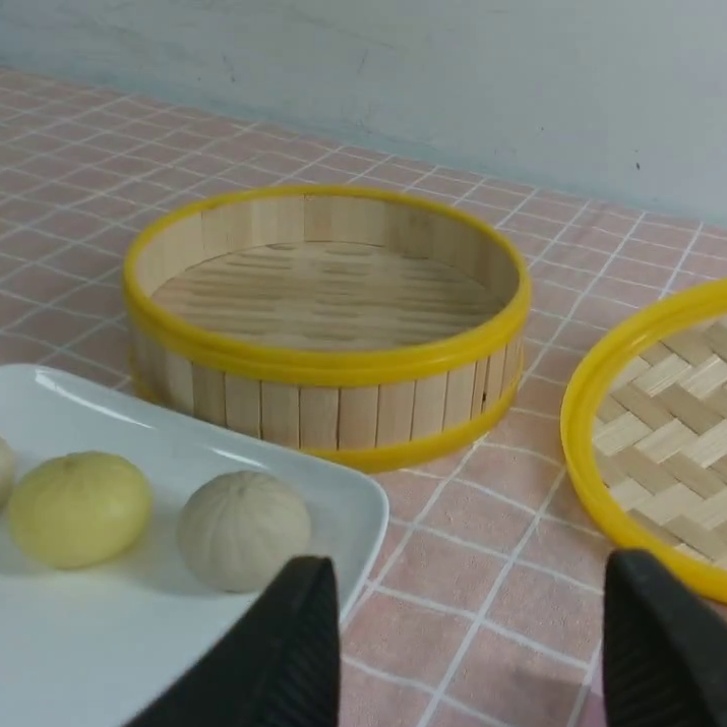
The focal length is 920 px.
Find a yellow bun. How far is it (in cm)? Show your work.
Position in the image: (80, 499)
Endpoints: (67, 456), (93, 563)
Size in pixels = √((93 - 67)² + (563 - 456)²) = 110 px
Actual size ≈ 4.6 cm
Distance from the camera = focal length × actual size / size in pixels = 920 × 4.6 / 110 = 38.5 cm
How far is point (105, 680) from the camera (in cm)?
33.9
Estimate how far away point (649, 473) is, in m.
0.46
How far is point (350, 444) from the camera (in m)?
0.45
